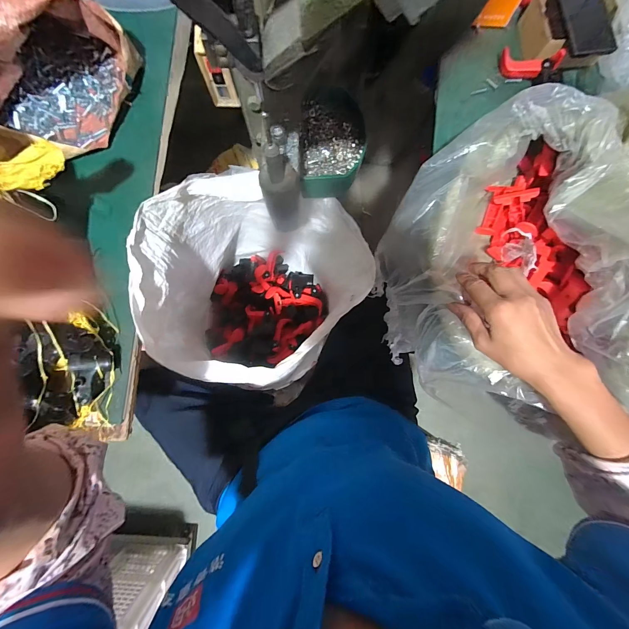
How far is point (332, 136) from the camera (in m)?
0.398
